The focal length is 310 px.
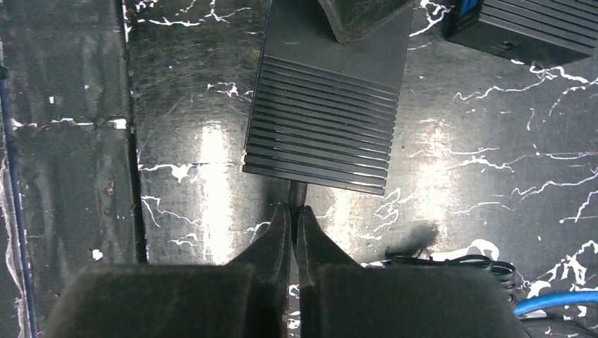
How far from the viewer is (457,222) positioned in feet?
0.62

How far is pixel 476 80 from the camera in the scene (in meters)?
0.18

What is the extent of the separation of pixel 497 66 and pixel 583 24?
0.126ft

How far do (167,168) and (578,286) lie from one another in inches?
10.65

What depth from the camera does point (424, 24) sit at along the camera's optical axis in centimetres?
17.3

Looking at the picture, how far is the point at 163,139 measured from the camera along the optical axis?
169 mm

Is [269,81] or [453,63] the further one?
[453,63]

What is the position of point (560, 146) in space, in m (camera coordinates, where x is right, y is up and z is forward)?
(0.162, 0.016, 0.187)

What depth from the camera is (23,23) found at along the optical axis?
159 millimetres

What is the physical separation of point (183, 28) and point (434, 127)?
15.2cm

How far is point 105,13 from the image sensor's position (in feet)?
0.53

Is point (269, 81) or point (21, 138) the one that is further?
point (21, 138)

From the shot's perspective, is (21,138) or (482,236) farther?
(482,236)

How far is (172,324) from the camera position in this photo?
0.03 meters

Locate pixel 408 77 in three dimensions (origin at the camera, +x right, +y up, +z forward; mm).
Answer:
(63, 54, 175)

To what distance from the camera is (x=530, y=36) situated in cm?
15.1

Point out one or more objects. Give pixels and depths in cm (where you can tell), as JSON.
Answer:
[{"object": "thin dark plug", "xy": [298, 196], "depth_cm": 14.3}, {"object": "flat black ribbed box", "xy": [321, 119], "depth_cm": 13.3}, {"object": "blue cable", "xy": [556, 303]}, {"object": "coiled black cable", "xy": [452, 262]}]

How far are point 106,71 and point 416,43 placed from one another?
174mm
